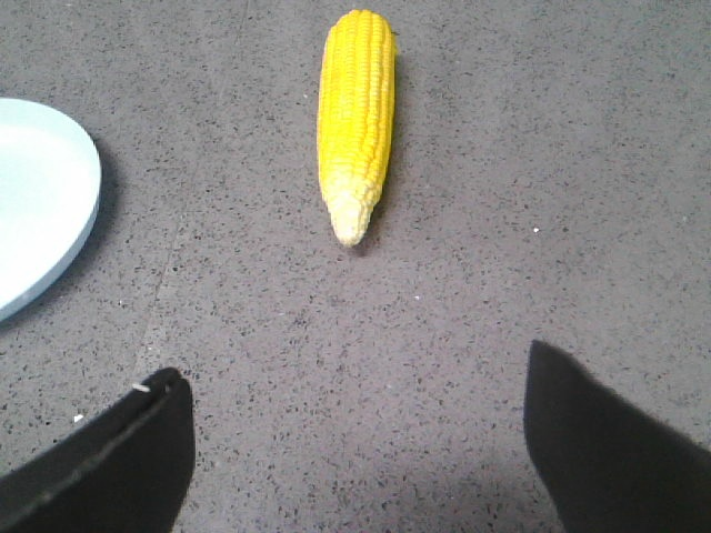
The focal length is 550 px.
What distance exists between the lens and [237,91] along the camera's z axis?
1.344ft

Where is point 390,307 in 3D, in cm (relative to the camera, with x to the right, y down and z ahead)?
(2.2, 3.0, 30.6)

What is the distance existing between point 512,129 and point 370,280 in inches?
6.19

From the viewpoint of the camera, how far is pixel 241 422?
27.3 cm

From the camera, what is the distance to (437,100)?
400 millimetres

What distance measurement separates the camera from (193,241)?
1.095 ft

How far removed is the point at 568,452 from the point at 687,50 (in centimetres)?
43.7

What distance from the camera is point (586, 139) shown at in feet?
1.23

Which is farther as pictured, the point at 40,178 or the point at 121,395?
the point at 40,178

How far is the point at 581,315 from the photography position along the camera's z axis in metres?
0.30

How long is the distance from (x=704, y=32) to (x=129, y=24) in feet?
1.53

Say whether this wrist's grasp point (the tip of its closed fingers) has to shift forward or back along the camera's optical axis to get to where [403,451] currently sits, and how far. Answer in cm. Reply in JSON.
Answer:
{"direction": "forward", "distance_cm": 14.6}

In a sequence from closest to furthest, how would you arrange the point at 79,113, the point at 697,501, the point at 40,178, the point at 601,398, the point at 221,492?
the point at 697,501 → the point at 601,398 → the point at 221,492 → the point at 40,178 → the point at 79,113

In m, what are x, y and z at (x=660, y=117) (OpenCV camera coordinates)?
(0.215, -0.095, 0.384)

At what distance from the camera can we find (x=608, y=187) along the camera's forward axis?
35.0 centimetres

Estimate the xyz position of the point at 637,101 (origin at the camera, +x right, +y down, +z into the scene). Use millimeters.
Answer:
(203, -108, 393)

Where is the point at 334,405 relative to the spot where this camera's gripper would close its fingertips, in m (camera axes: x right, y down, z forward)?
(-0.012, 0.045, 0.160)

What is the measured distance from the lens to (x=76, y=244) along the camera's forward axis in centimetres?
31.5

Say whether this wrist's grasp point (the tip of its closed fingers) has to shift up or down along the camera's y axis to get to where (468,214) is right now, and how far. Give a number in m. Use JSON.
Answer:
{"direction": "up", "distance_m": 0.056}

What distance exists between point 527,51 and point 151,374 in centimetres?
35.5

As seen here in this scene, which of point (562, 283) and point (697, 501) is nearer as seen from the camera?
point (697, 501)

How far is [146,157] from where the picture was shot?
0.37 metres

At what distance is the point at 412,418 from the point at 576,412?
186 millimetres

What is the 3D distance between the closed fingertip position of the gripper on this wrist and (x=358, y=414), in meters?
0.16

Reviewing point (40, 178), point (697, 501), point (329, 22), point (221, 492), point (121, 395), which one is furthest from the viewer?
point (329, 22)

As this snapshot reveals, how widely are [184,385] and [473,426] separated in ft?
0.63
